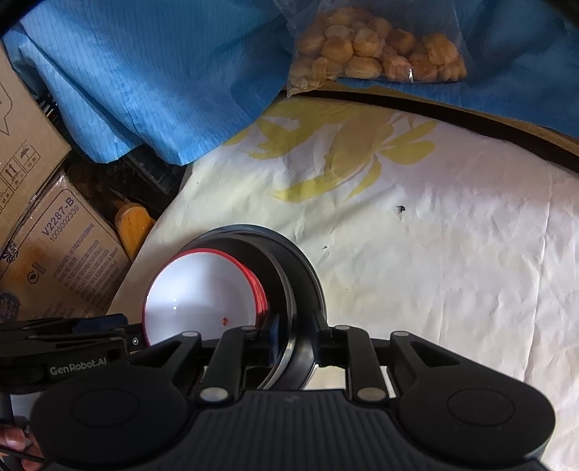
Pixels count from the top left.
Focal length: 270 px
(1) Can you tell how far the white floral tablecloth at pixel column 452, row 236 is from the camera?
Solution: That's 18.8 centimetres.
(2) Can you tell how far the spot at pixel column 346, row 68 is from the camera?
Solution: That's 20.2 centimetres.
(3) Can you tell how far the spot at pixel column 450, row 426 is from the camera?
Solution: That's 4.0 centimetres.
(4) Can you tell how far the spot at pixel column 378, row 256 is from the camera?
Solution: That's 20.5 centimetres.
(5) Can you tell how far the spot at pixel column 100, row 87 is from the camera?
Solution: That's 15.4 centimetres.
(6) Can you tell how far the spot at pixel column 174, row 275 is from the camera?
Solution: That's 15.6 centimetres.
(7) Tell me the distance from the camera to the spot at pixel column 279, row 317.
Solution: About 13.3 centimetres from the camera.
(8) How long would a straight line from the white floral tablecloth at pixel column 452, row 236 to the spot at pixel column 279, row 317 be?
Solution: Best guess: 15.2 centimetres.
